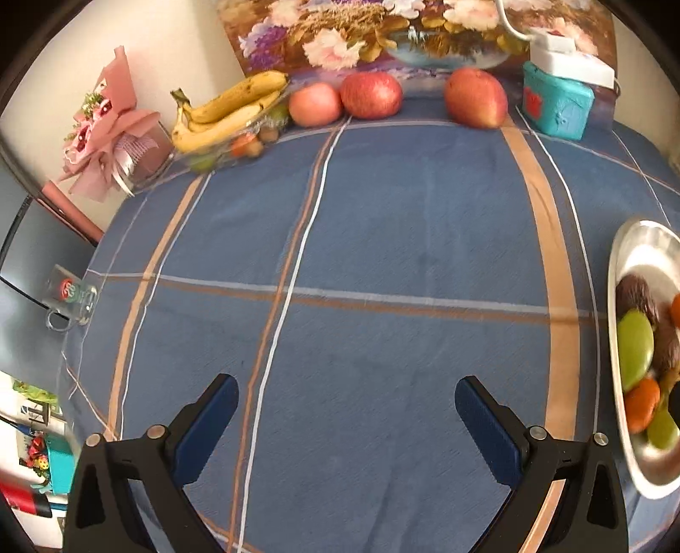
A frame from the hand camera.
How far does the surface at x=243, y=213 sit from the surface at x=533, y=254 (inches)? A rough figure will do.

~11 inches

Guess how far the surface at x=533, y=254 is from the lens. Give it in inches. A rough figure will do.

~6 inches

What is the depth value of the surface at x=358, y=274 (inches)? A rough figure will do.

~8 inches

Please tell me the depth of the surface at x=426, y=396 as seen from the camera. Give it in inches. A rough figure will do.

~5 inches

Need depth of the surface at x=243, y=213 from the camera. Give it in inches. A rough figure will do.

~11 inches

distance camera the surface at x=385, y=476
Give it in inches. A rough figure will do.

~5 inches

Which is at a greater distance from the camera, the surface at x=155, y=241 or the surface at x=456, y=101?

the surface at x=155, y=241

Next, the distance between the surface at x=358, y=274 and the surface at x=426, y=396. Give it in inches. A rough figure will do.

~4 inches

